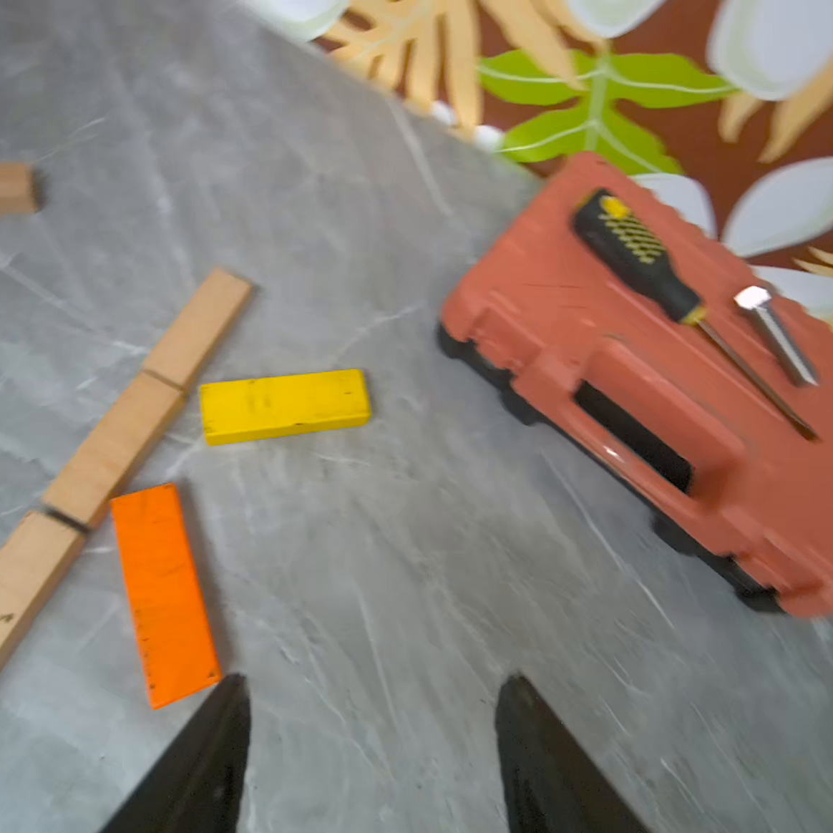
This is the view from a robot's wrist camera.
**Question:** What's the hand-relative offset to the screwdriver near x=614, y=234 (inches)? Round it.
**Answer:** right: 6 in / up: 2 in / forward: 10 in

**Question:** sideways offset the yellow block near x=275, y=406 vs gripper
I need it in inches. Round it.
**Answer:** left: 2 in

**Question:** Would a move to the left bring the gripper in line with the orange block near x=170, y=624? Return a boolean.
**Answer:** true

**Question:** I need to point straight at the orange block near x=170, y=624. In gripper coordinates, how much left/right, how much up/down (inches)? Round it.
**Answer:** left: 4 in / down: 3 in

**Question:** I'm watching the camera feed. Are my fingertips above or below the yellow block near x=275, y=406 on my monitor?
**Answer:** below

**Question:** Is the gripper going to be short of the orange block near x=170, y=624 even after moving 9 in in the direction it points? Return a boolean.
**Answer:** false

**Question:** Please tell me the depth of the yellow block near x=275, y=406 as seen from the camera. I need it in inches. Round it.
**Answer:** about 10 in

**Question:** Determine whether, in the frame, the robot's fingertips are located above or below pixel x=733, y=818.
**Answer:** above

